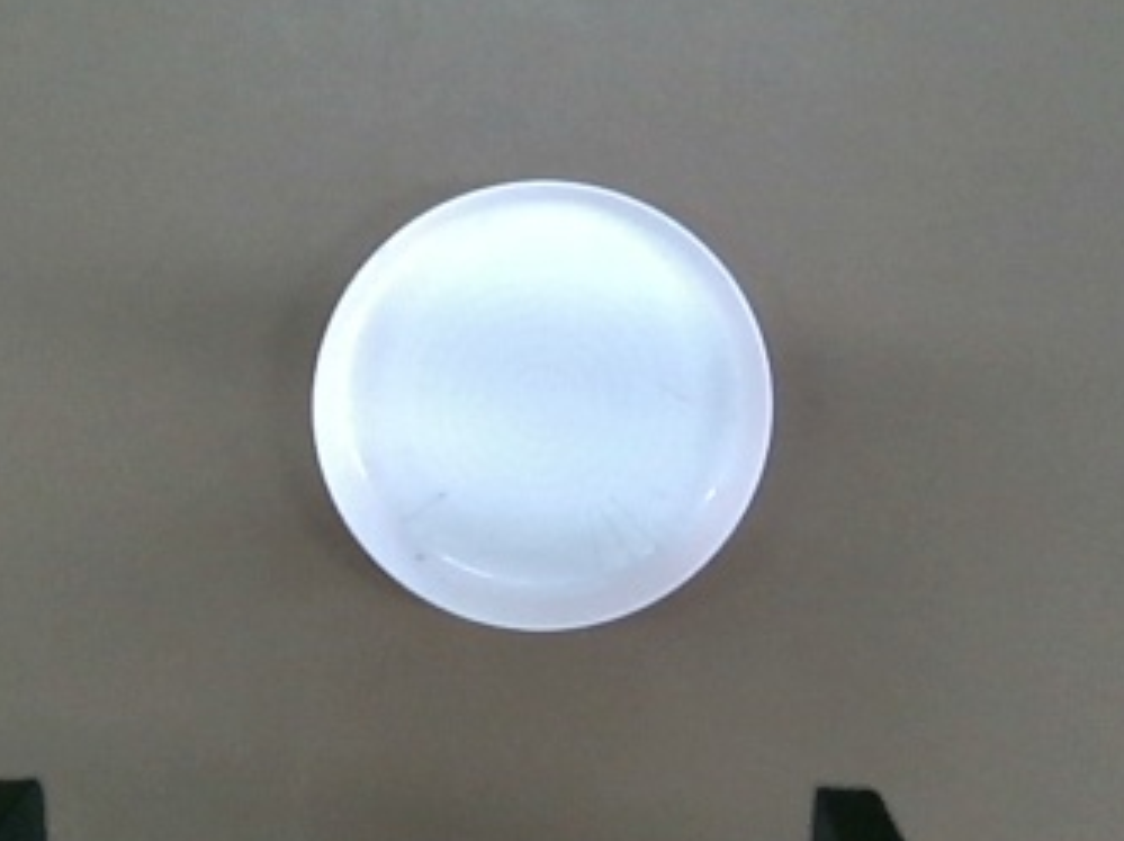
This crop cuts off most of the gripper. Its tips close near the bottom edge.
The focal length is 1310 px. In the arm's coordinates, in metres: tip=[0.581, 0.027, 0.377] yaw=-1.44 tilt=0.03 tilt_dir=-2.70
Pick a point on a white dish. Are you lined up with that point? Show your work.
White dish: pixel (538, 396)
Where the gripper would land: (485, 360)
Gap right in the image ≈ 0.021 m
Gap up in the image ≈ -0.016 m
Image right, in the arm's axes = (cos(yaw), sin(yaw)) = (cos(-1.44), sin(-1.44)) = (0.130, -0.991)
Image up, in the arm's axes = (-sin(yaw), cos(yaw)) = (0.991, 0.130)
Move = gap right × image right + gap up × image up = 0.021 × (0.130, -0.991) + (-0.016) × (0.991, 0.130) = (-0.013, -0.023) m
New position = tip + move = (0.581, 0.027) + (-0.013, -0.023) = (0.568, 0.004) m
Length of the move = √((-0.013)² + (-0.023)²) = 0.026 m
Lined up (within 0.02 m)? 0.026 ≥ 0.02, so no
